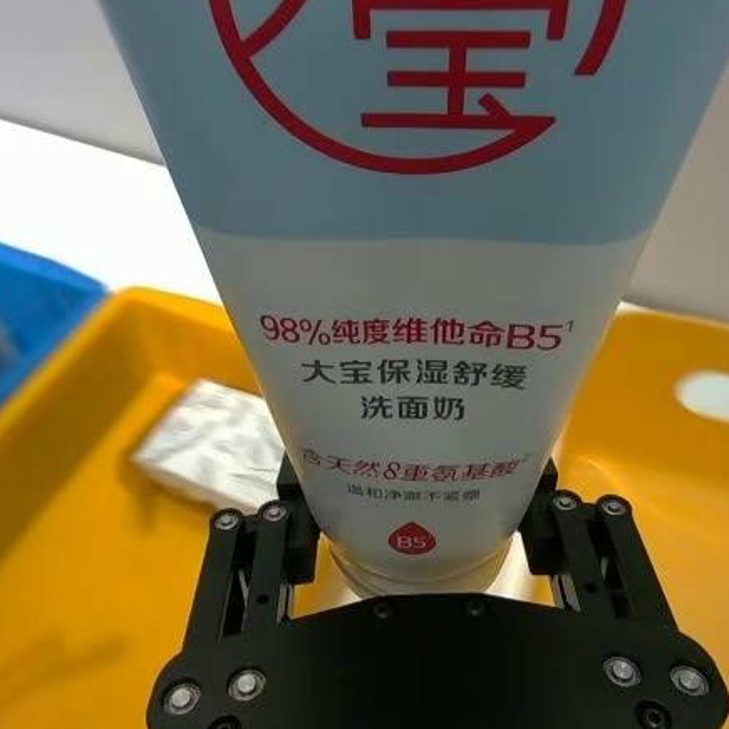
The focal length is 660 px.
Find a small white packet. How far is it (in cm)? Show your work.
Pixel: (211, 434)
Opposite edges: (196, 499), (233, 390)
Apparent size = √((233 - 196)² + (499 - 390)²) = 115 px
Actual size ≈ 6.4 cm
Depth = focal length · actual size / apparent size = 660 · 6.4 / 115 = 36.7 cm
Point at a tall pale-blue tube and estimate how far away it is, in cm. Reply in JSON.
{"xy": [414, 295], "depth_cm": 8.9}
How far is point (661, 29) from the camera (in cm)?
6.3
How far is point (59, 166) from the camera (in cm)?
57.3
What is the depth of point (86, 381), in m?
0.365
